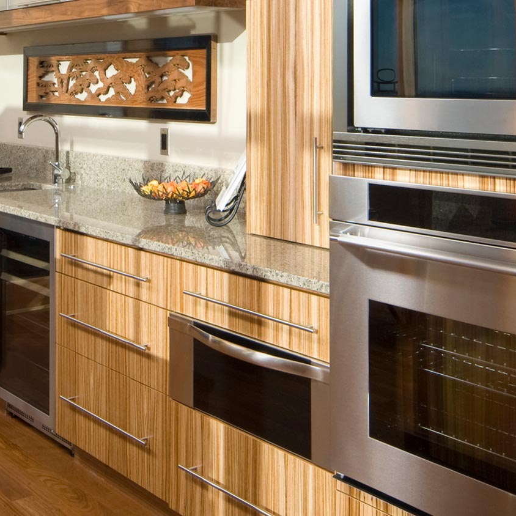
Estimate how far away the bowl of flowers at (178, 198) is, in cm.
296.5
